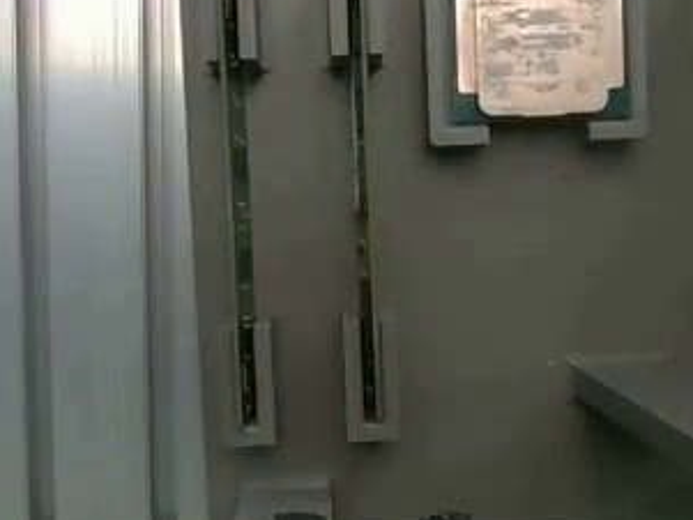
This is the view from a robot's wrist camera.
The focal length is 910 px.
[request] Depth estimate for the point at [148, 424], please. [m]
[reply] Around 0.288m
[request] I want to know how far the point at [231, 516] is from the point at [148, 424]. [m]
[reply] Around 0.039m
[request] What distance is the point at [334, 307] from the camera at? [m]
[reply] Around 0.279m
